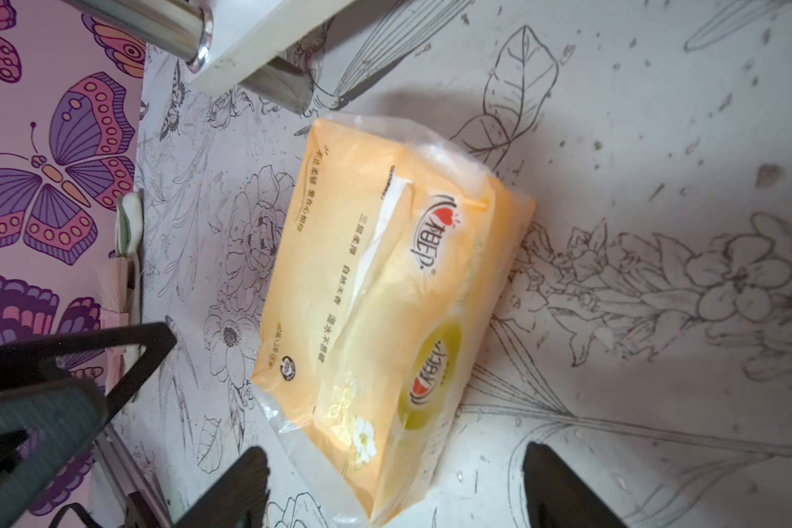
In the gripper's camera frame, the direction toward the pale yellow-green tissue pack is up.
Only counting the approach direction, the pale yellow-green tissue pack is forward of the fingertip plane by 4.7 cm.
